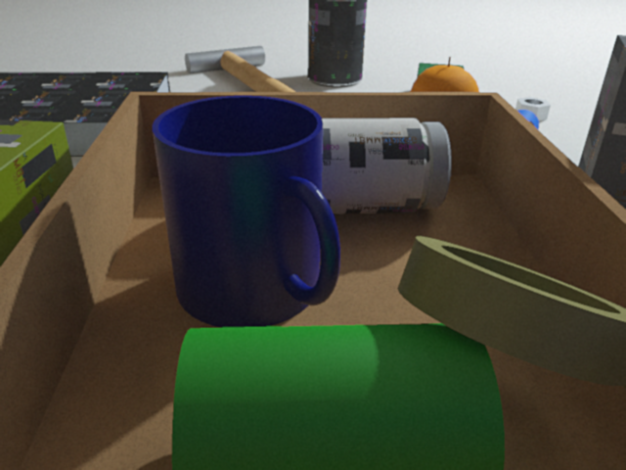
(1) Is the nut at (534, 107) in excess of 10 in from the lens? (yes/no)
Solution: Yes.
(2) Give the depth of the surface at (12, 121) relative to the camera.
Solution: 15.6 in.
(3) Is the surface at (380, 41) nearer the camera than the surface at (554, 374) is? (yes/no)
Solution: No.
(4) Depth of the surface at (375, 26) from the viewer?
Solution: 41.0 in.
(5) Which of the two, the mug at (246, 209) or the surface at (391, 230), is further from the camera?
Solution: The surface at (391, 230).
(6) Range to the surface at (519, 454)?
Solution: 9.6 in.
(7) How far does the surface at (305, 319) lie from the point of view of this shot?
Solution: 12.6 in.
